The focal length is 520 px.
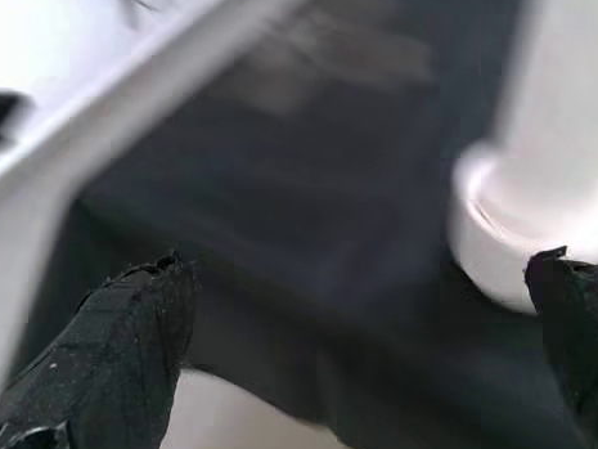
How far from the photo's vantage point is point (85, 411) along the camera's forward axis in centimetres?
6.3

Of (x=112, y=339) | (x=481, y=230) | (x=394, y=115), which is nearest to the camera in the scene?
(x=112, y=339)

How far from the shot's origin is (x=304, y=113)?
281 millimetres

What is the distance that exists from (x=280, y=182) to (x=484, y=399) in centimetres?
13.1

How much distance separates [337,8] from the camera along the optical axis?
35.7 cm

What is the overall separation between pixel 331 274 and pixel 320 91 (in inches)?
4.96

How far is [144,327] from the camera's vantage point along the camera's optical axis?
0.08m

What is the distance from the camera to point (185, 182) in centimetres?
25.6

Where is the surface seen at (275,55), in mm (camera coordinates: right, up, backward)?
(-14, 105, -323)

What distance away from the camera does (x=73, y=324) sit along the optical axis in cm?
7.7

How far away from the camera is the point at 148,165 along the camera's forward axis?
267mm

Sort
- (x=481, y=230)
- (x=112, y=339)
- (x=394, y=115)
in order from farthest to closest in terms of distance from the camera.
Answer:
1. (x=394, y=115)
2. (x=481, y=230)
3. (x=112, y=339)

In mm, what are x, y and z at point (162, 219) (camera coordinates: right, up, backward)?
(-62, 2, -240)

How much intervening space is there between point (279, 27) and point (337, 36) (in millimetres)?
42

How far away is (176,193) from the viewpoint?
0.823ft

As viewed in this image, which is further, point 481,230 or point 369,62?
point 369,62

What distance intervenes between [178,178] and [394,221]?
0.11 meters

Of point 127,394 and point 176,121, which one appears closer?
point 127,394

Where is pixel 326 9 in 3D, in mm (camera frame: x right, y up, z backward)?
(19, 149, -357)

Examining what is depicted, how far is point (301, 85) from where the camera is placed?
0.30 metres

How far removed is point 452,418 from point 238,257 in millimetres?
104

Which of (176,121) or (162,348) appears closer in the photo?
(162,348)

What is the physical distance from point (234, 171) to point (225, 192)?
1.4 centimetres
